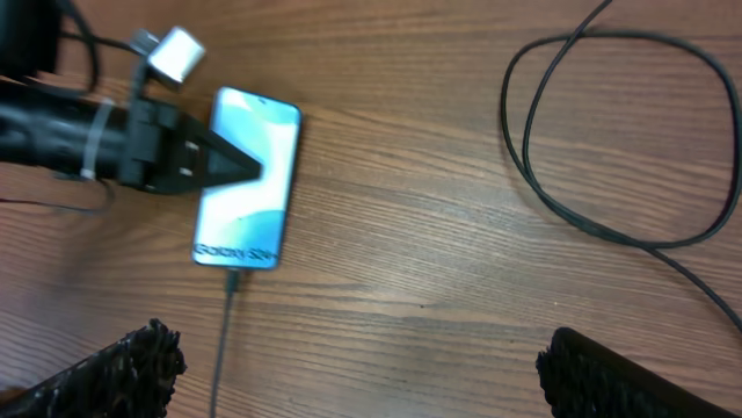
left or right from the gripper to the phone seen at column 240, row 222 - left
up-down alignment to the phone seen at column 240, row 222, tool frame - down: 8 centimeters
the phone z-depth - 34 centimeters
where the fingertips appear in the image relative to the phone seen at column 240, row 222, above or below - below
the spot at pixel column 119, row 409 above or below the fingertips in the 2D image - below
